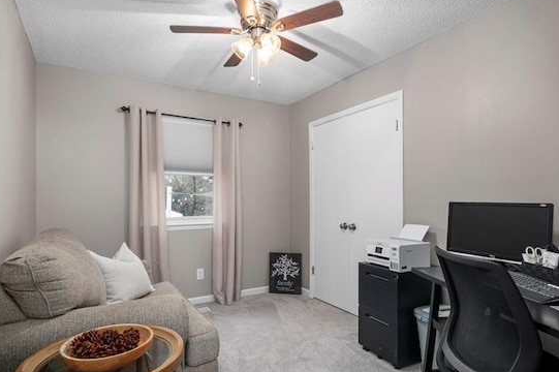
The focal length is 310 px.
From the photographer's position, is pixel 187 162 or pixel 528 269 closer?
pixel 528 269

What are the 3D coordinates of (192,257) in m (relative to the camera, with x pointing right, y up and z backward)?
(-1.01, -0.84, -3.58)

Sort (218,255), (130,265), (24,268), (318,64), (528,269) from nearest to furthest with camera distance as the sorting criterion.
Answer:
(24,268) → (528,269) → (130,265) → (318,64) → (218,255)

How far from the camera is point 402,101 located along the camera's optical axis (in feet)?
9.25

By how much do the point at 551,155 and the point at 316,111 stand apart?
2.35m

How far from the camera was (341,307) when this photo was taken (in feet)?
11.2

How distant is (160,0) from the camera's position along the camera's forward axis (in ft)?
6.66

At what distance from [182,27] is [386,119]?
1954 mm

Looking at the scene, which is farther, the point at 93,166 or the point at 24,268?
the point at 93,166

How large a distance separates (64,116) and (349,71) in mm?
2886

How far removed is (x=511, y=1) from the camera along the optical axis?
211cm

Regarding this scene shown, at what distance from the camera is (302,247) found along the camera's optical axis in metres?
4.03

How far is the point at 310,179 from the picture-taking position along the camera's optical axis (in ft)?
12.7

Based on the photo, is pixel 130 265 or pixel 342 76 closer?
pixel 130 265

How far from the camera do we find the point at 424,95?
265cm

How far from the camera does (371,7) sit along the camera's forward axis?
2147 millimetres

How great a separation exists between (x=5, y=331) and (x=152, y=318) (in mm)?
564

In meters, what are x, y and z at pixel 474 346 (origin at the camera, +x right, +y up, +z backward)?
(0.85, -0.70, -1.36)

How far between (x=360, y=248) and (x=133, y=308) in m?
2.32

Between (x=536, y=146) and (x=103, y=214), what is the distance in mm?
3646

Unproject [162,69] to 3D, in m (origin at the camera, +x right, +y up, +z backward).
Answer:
(-1.18, 1.17, -3.10)

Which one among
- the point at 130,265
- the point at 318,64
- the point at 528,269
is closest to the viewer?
the point at 528,269

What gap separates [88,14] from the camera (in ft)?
7.11
